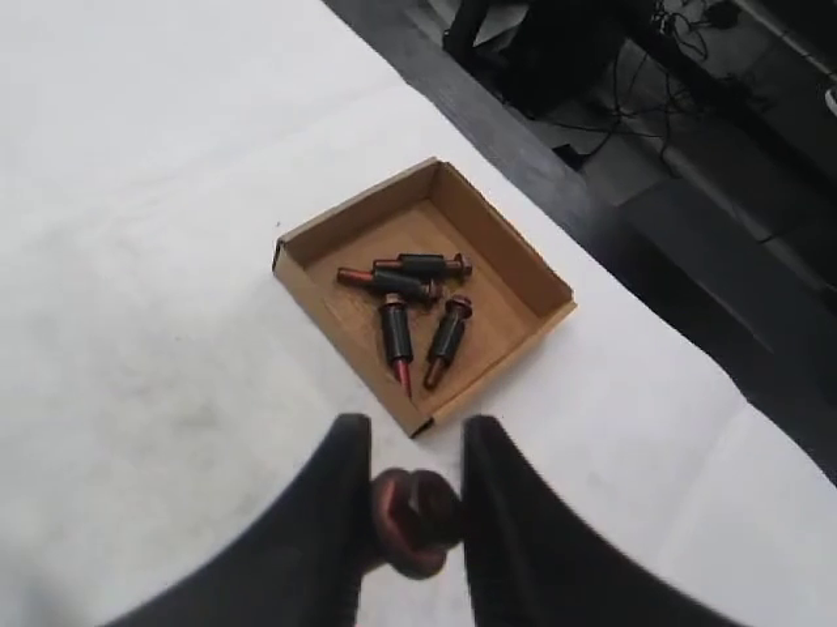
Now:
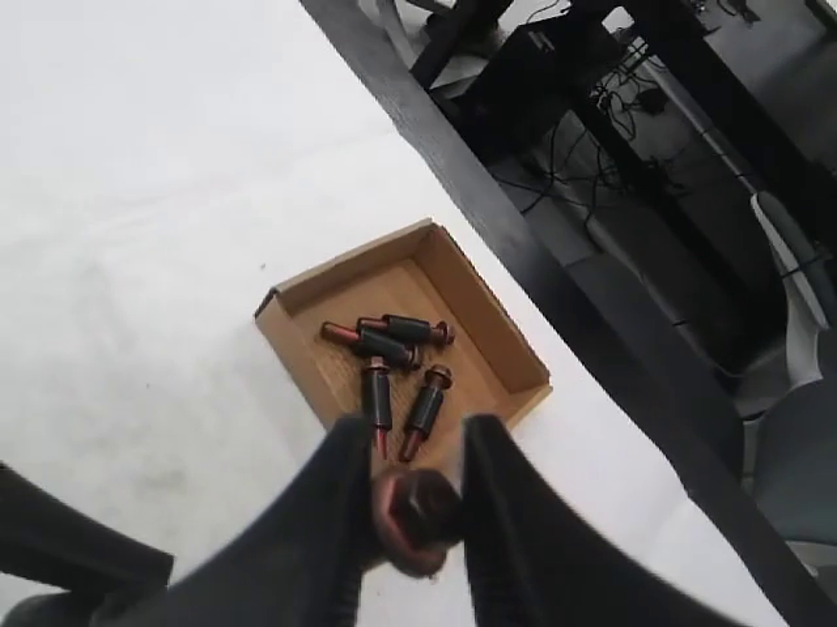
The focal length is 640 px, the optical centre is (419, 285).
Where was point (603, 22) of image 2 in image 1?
out of view
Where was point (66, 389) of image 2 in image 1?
[105, 349]
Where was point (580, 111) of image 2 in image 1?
[639, 39]
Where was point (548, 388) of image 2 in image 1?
[572, 304]
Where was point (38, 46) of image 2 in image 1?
[53, 54]
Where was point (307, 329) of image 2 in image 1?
[324, 275]
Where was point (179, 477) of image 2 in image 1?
[214, 416]
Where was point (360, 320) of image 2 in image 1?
[375, 262]
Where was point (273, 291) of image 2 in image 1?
[280, 242]
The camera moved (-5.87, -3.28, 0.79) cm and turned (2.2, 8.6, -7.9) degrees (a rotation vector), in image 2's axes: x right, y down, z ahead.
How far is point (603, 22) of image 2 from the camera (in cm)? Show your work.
Same point in image 1: out of view, so can't triangulate
Estimated depth: about 191.6 cm
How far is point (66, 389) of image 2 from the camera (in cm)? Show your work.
Same point in image 1: (105, 349)
Lens distortion: small
With the camera's turn undone = (105, 349) rotated by (-2.2, -8.6, 7.9) degrees = (-34, 326)
Disparity in x = -34 - 66 = -100 px
Pixels from centre = -34 - 419 = -453 px
Depth = (focal length * move right - pixels from centre * move ahead) / disparity = (640 * (-5.87) - (-453) * 0.79) / (-100) = (-3756.8 - (-357.87)) / (-100) = -3398.93 / (-100) = 34.0 cm
